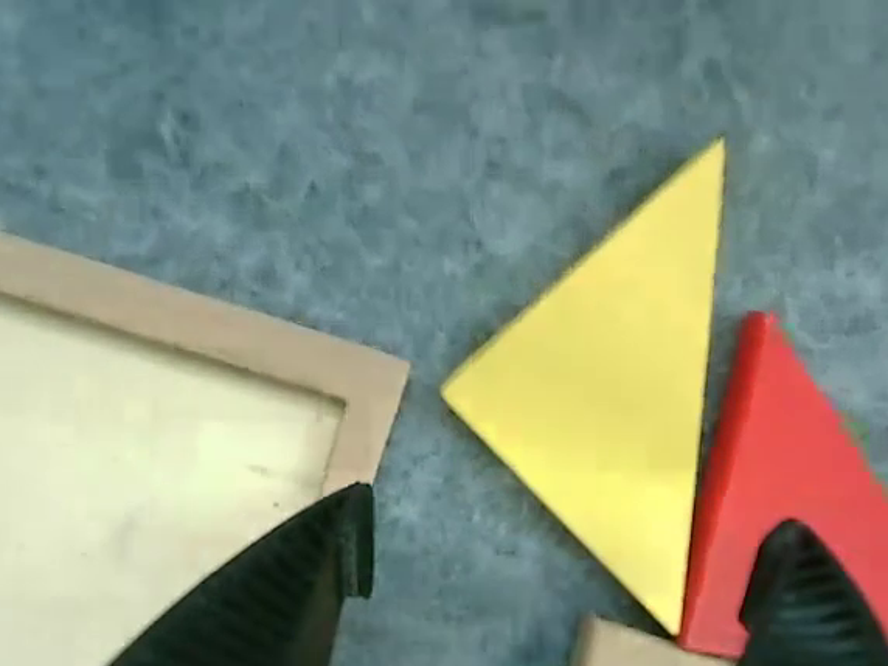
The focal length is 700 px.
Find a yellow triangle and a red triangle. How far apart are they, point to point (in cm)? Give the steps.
Yellow triangle: at (586, 395), depth: about 13.4 cm
Red triangle: at (786, 458), depth: about 13.4 cm
Gap across the image: about 4.0 cm
Depth gap = 13.4 - 13.4 = 0.0 cm
Total distance = sqrt(gap across the image^2 + depth gap^2) = sqrt(4.0^2 + 0.0^2) = 4.0 cm
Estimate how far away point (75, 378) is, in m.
0.14
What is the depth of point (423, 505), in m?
0.15
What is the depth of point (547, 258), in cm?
13.7
